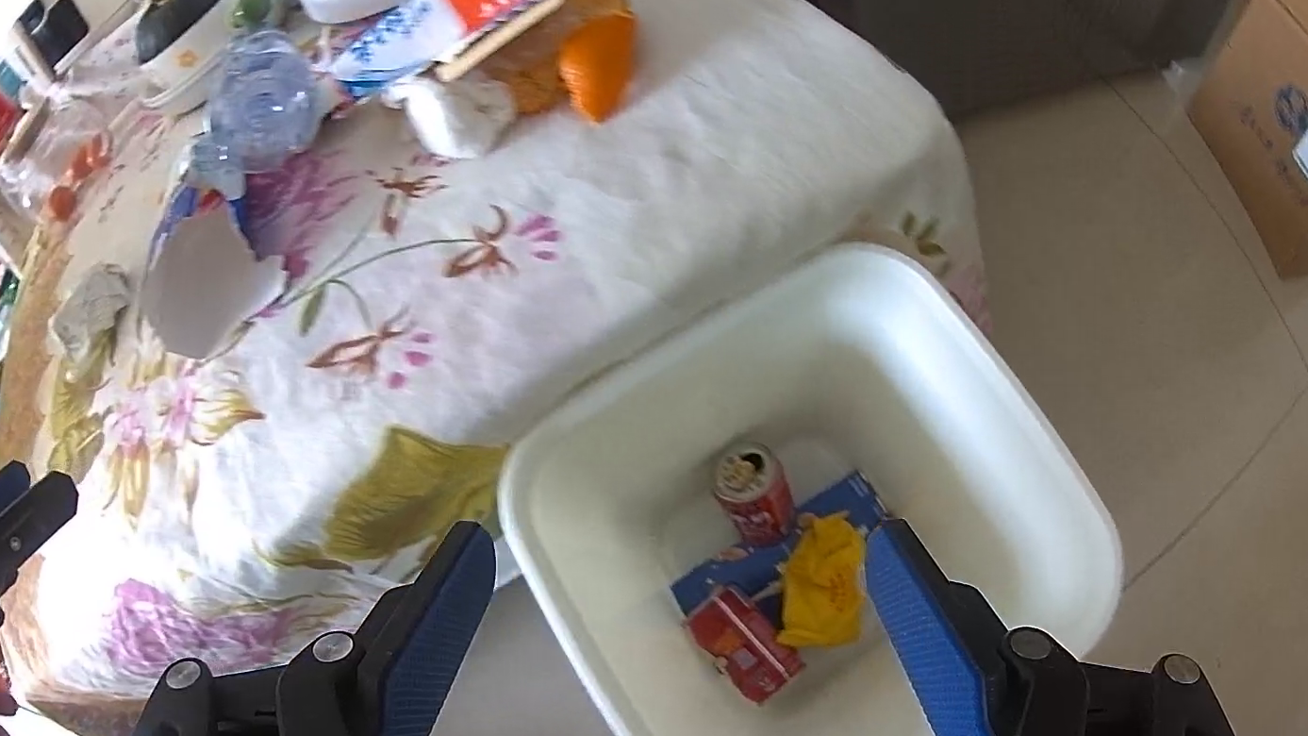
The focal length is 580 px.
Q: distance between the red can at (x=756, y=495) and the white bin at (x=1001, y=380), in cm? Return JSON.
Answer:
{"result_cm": 19.1}
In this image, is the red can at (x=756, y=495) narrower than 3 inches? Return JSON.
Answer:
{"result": true}
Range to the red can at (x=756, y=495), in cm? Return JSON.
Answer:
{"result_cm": 37.8}
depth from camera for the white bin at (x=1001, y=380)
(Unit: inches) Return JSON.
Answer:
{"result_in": 9.1}
